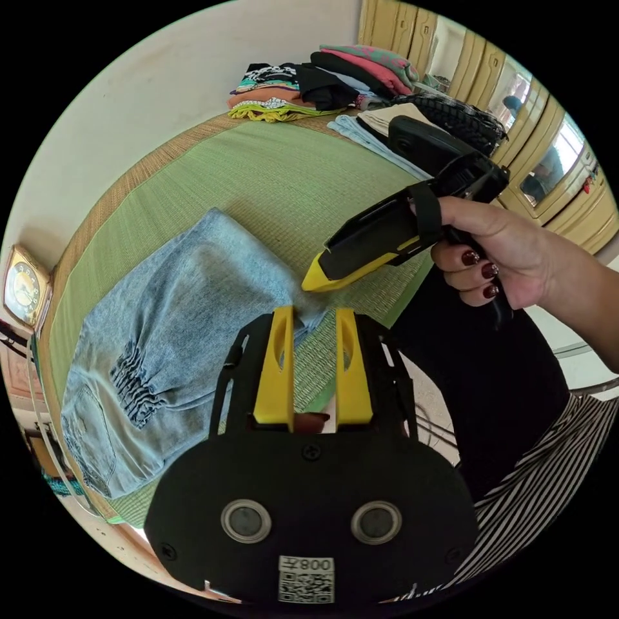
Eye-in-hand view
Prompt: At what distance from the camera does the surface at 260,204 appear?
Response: 10.4 inches or so.

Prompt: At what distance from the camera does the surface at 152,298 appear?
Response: 7.9 inches or so.

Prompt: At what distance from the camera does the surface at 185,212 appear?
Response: 10.6 inches or so.

